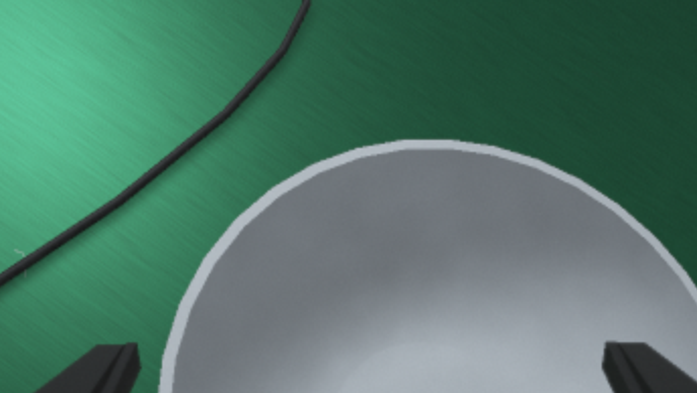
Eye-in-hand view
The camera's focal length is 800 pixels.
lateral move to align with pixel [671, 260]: Right by 3.5 inches
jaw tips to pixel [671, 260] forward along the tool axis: 4.5 inches
